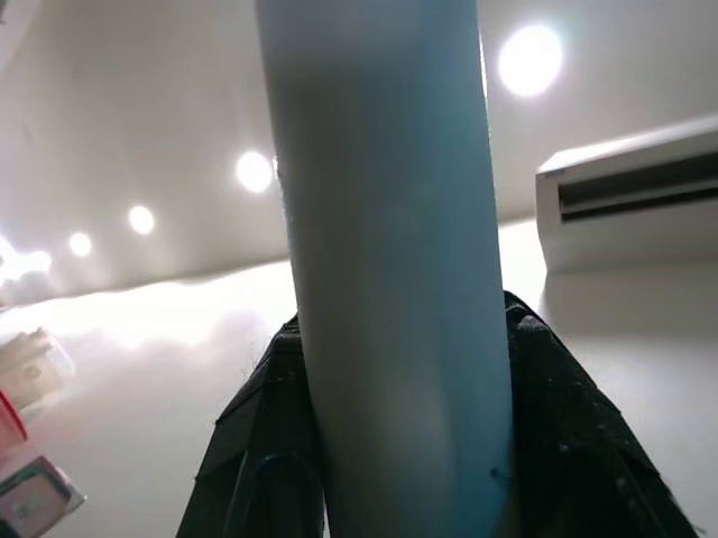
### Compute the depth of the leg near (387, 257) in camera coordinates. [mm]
57 millimeters

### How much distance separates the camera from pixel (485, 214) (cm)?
6.0 centimeters

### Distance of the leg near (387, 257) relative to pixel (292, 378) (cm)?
2.6 centimeters

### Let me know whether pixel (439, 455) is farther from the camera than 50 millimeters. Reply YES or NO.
YES

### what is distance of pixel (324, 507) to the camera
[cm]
6.7 centimeters

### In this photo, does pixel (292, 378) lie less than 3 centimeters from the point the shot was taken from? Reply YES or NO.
NO

